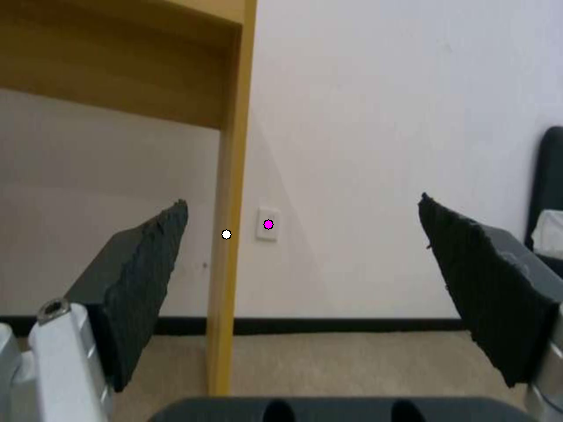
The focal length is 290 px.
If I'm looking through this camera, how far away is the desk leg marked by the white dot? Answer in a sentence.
I'd estimate 62.0 cm.

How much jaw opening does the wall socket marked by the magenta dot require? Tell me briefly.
About 9.1 cm, judging by the image.

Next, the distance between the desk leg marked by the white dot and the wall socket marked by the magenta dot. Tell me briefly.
Roughly 49.4 cm in a straight line.

